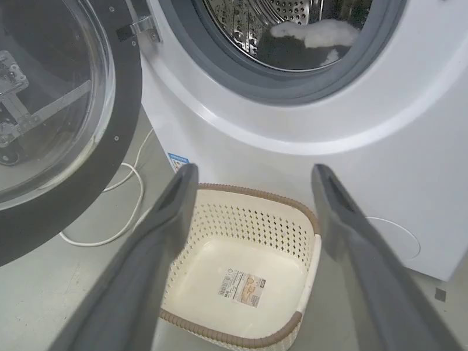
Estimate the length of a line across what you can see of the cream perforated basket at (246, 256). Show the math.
Physical size ≈ 24.6 cm
Opposite edges: (220, 346), (266, 193)
Size in pixels = √((266 − 220)² + (346 − 193)²) = 160 px
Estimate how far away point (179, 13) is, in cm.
42.8
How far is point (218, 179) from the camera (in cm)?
63.5
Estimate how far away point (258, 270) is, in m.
0.560
